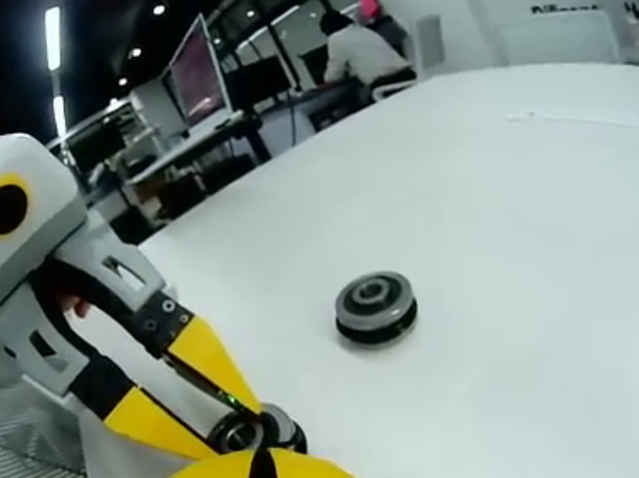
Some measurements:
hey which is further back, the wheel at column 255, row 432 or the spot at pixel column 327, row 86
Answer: the spot at pixel column 327, row 86
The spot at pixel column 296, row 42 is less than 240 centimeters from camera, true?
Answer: nope
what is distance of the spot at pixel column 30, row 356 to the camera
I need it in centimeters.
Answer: 10.7 centimeters
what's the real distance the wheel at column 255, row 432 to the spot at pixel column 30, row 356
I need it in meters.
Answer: 0.103 meters
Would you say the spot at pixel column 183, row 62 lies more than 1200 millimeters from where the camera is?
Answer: nope
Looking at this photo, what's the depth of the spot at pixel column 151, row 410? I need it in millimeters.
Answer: 111 millimeters
